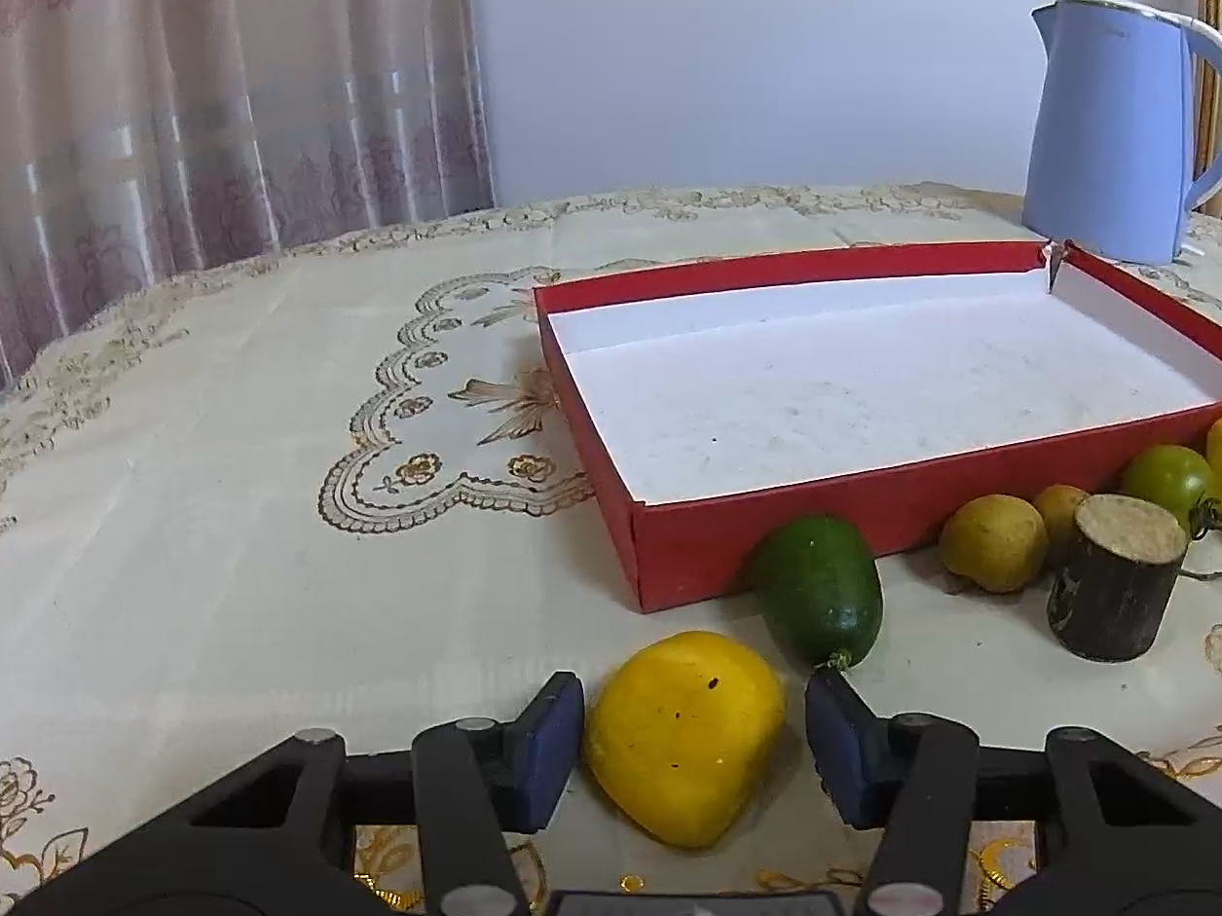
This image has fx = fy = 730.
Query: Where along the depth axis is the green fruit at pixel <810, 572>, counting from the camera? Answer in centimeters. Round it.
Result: Approximately 17cm.
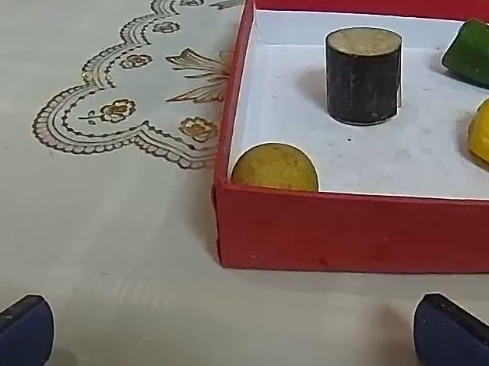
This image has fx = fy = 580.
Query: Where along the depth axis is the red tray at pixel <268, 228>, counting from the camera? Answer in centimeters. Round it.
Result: Approximately 17cm.
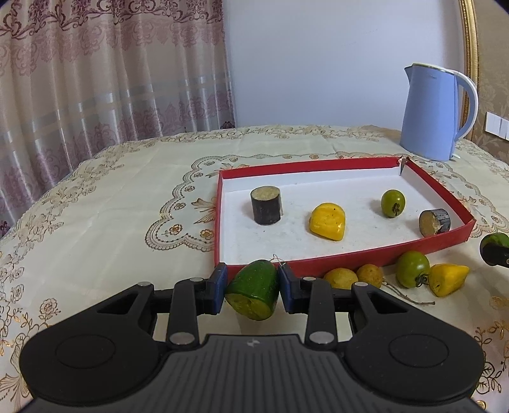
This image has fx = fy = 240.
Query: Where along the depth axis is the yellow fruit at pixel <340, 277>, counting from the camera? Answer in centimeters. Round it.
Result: Approximately 18cm.
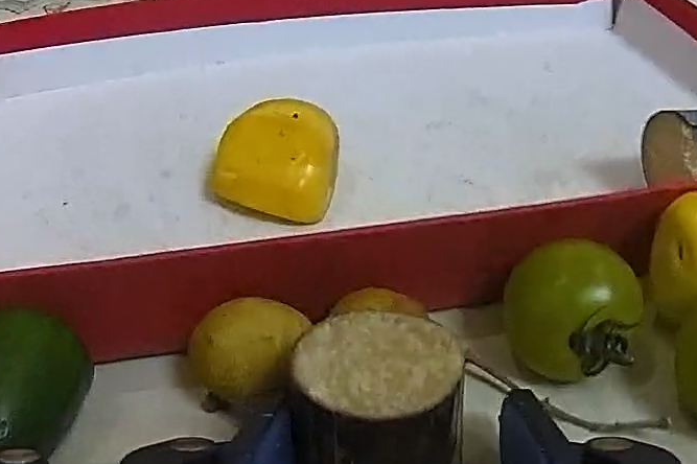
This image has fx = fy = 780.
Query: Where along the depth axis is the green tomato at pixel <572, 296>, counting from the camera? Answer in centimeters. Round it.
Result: Approximately 18cm.
